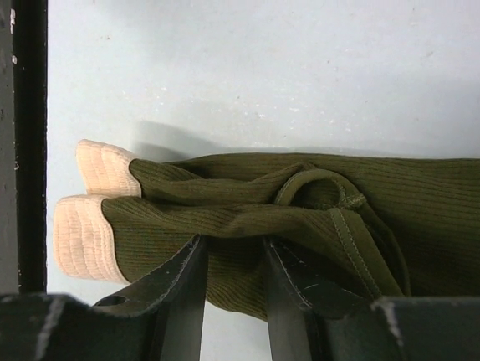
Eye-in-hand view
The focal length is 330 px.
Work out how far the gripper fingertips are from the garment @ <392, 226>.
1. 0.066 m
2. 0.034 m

1

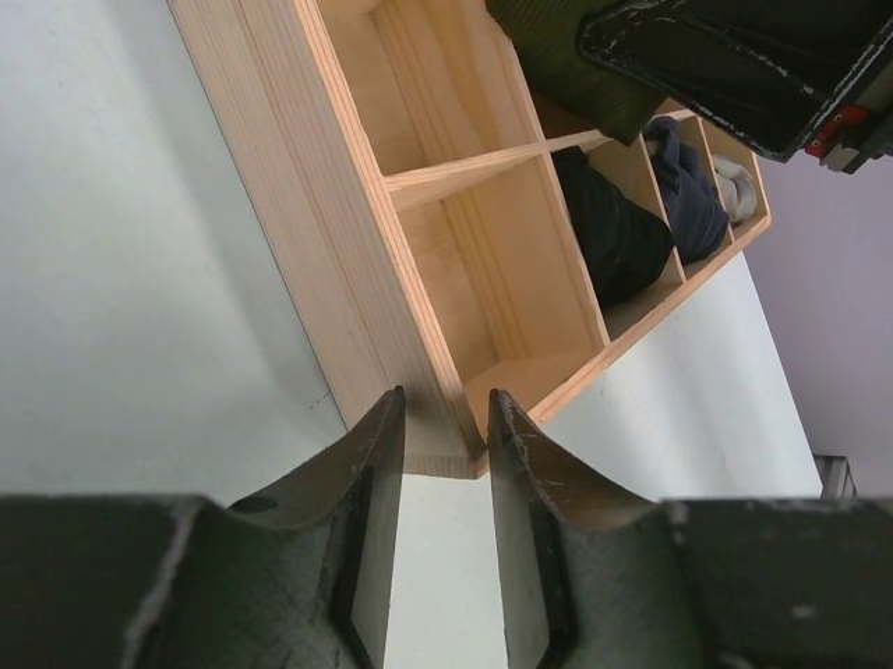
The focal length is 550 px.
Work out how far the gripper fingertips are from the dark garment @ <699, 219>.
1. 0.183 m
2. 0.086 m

1

